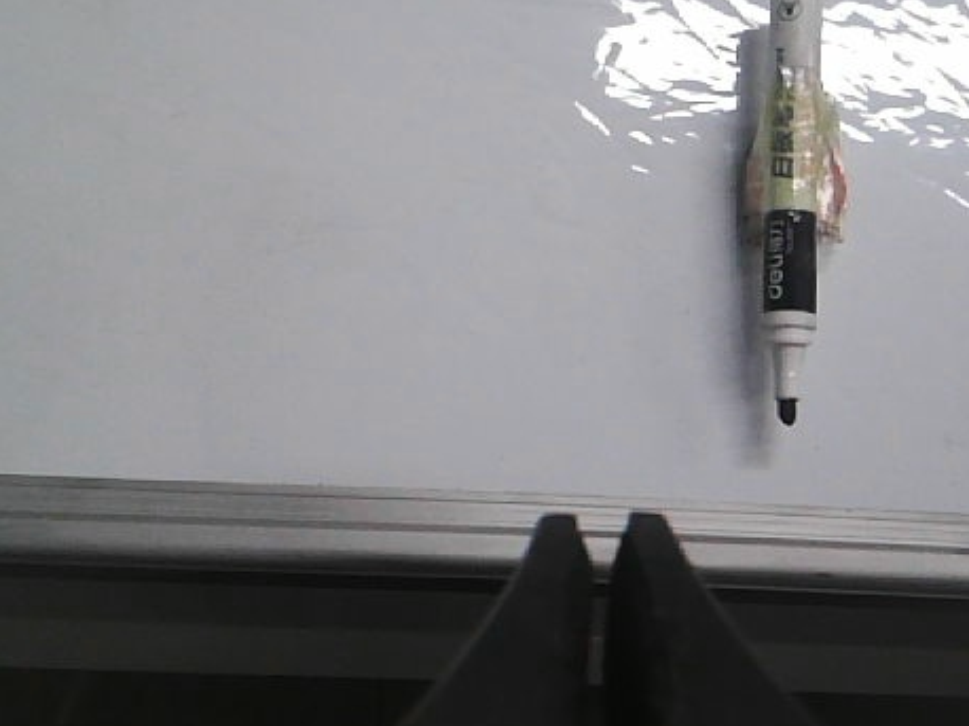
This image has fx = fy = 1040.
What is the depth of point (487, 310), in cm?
29.8
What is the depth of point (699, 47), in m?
0.329
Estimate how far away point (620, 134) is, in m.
0.318
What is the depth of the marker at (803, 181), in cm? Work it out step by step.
True size: about 2.4 cm
Opposite edges: (761, 184), (842, 180)
Size in the image = sqrt((842 - 761)^2 + (184 - 180)^2) = 81 px
Distance = focal length * true size / size in the image = 1040 * 2.4 / 81 = 30.8 cm
